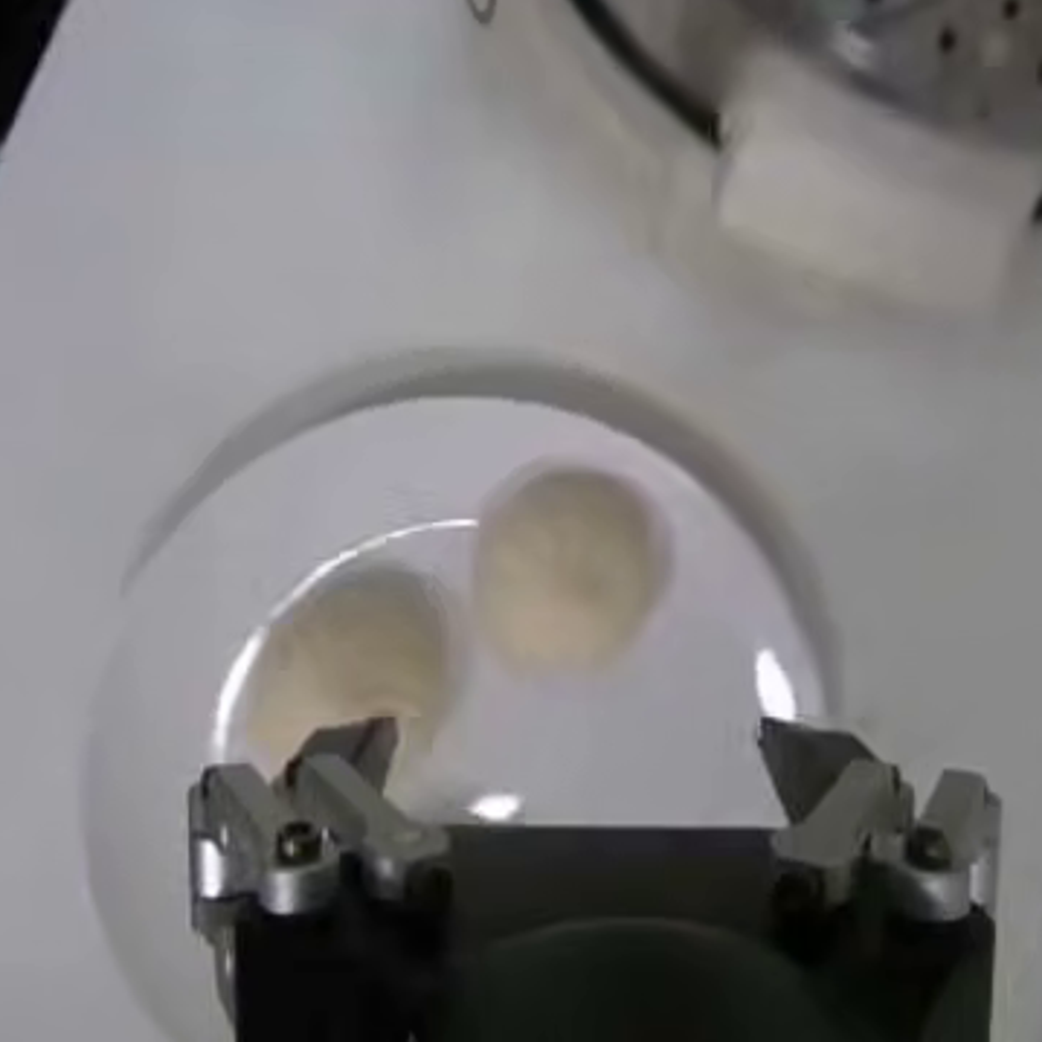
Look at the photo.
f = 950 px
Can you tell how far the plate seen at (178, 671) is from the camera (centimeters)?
37.0 cm, roughly.
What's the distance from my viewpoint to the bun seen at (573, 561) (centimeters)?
38.7 cm or so.
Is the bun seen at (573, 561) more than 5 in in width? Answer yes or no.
no
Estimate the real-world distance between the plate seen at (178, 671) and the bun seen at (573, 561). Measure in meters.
Best guess: 0.161 m.
